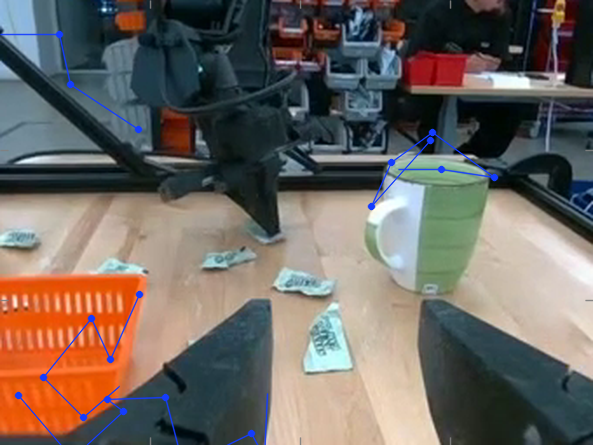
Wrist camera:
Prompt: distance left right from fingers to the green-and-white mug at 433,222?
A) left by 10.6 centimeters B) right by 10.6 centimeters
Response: B

